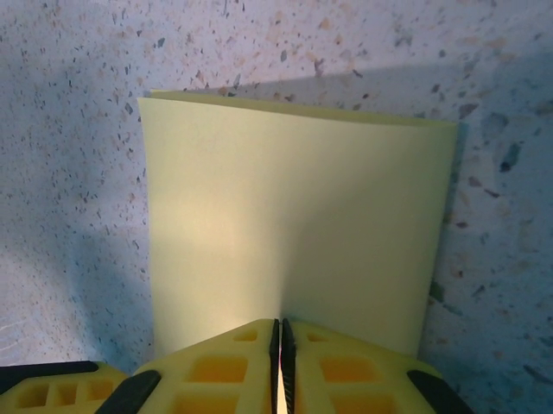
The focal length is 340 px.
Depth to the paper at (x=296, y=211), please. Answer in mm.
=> 83
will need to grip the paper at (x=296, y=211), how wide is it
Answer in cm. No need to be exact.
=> 5
